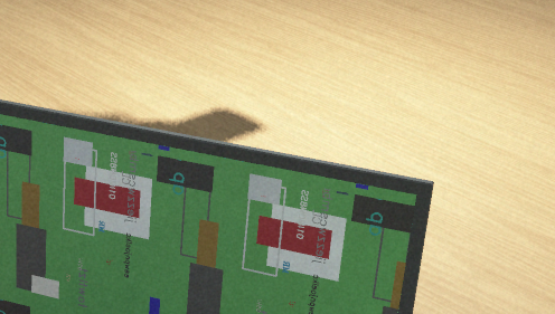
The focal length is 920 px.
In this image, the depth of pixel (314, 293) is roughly 636 millimetres.
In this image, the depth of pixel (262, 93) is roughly 1294 millimetres.
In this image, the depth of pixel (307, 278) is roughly 635 millimetres.
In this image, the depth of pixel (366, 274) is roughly 620 millimetres.
